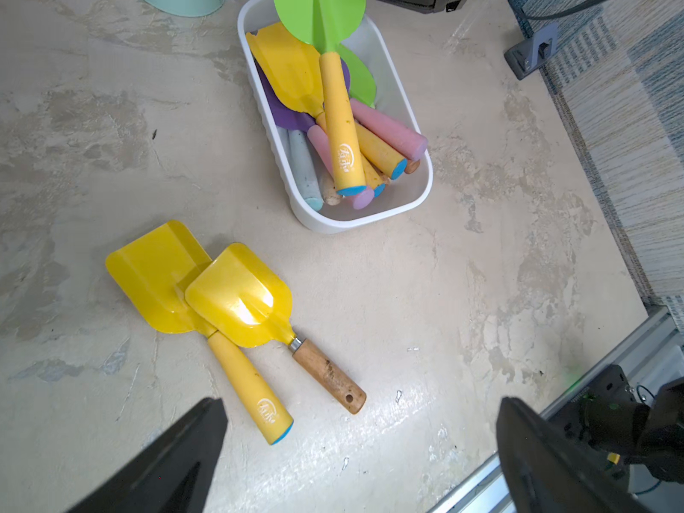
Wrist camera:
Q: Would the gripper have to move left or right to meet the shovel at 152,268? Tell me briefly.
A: Should be left.
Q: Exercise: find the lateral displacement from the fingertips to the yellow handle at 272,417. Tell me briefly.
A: About 3.0 inches left.
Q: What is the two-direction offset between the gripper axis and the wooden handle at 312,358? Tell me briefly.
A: The gripper should go 1.9 inches left and 4.7 inches down.
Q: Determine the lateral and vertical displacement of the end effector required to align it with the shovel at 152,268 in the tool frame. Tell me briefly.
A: Move 6.9 inches left and 1.4 inches down.
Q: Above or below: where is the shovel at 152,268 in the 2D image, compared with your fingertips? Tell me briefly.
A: The shovel at 152,268 appears above the fingertips in the 2D image.
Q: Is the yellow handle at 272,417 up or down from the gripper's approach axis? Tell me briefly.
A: It's down.
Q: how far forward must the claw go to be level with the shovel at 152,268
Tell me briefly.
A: 5.8 inches or so.
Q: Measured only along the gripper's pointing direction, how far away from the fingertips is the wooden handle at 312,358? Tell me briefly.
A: Roughly 5.3 inches.
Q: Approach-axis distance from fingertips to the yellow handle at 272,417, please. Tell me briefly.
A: The yellow handle at 272,417 is 3.6 inches ahead.
